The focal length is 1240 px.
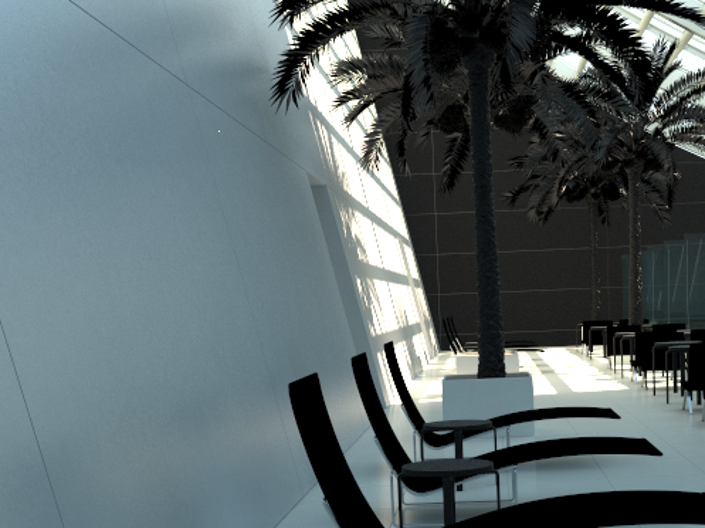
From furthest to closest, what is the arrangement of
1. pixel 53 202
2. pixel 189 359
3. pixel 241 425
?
pixel 241 425
pixel 189 359
pixel 53 202

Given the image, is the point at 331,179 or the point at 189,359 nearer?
the point at 189,359

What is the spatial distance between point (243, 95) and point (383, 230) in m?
15.0

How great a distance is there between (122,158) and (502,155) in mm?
31880

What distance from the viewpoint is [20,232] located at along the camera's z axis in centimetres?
535

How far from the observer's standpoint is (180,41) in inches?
400

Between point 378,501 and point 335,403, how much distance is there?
3.63 meters

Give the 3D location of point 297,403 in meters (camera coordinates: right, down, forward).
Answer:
(-0.25, 0.64, 5.67)

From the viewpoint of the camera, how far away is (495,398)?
43.8 ft

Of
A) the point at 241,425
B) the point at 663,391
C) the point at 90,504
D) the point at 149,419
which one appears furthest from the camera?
the point at 663,391

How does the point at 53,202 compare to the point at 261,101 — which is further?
the point at 261,101

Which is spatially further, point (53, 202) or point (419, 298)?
point (419, 298)

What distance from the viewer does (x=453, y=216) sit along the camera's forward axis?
3866cm

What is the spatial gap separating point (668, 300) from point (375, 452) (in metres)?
16.0

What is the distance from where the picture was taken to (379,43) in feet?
128

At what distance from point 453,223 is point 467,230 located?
487mm

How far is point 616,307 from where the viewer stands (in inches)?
1497

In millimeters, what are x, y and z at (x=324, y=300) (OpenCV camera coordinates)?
(-319, 422, 14318)

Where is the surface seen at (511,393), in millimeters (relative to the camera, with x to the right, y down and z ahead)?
(1724, 1398, 13340)

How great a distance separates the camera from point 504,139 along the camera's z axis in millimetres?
38540

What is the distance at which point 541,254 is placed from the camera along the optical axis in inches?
1508

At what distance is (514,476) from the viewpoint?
802cm

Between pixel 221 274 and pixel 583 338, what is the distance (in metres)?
23.9
